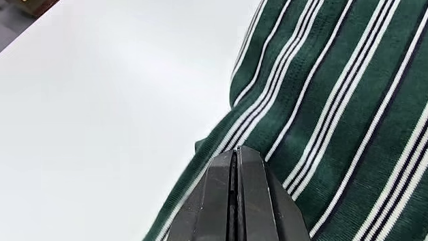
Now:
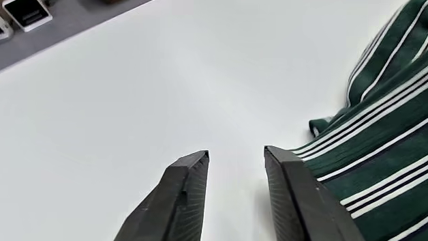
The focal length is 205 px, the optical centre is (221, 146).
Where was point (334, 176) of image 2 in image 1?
hidden
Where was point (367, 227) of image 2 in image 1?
out of view
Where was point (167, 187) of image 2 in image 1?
on the gripper
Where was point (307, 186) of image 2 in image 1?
on the gripper
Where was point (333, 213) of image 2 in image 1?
on the gripper
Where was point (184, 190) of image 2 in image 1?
on the gripper
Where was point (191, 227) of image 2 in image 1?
on the gripper
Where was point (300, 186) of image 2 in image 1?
on the gripper
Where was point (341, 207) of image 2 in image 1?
on the gripper
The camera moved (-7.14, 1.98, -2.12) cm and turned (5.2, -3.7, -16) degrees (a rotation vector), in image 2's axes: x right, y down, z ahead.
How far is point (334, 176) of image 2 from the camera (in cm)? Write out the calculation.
Match in image 1: hidden, so can't triangulate
Depth ≈ 13.1 cm
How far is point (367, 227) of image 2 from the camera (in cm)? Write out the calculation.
Match in image 1: out of view, so can't triangulate
Depth ≈ 11.7 cm
